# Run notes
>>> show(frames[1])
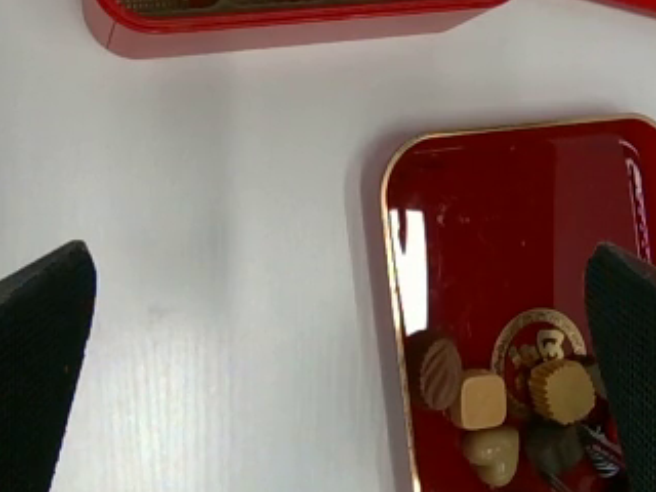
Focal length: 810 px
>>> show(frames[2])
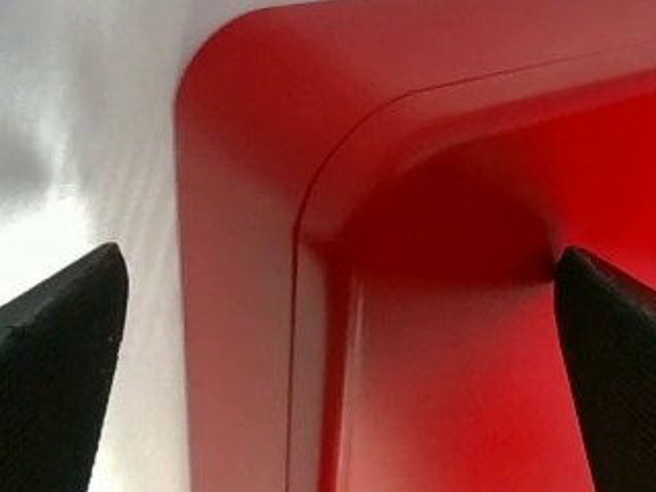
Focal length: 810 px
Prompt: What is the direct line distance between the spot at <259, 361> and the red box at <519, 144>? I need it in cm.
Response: 6.6 cm

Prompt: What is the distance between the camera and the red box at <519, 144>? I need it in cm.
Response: 13.1 cm

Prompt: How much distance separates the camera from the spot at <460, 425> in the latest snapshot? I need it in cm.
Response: 16.1 cm

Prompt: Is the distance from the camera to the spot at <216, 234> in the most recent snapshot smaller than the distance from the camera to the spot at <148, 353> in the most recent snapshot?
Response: yes

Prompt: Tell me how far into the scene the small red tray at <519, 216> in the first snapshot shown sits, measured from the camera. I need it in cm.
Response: 39.5 cm

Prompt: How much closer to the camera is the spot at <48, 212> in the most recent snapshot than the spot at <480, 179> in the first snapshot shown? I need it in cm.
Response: 22.6 cm

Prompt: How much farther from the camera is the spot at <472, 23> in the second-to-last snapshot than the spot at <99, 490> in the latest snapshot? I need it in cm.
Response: 17.9 cm

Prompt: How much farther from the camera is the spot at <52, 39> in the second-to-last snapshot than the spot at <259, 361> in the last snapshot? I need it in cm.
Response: 16.8 cm

